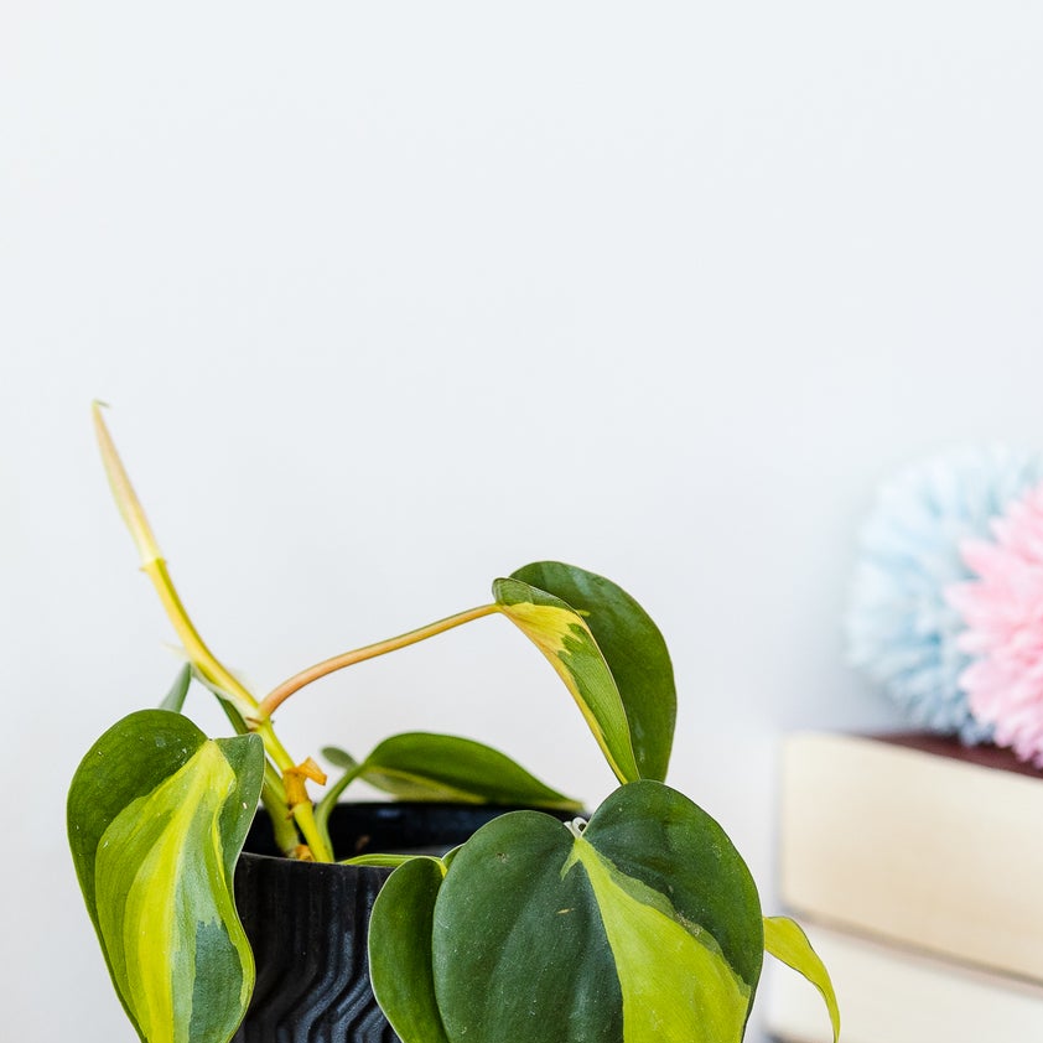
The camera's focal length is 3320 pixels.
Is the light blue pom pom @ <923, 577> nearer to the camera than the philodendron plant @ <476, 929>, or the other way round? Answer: The philodendron plant
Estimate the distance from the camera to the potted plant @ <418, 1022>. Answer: 718 millimetres
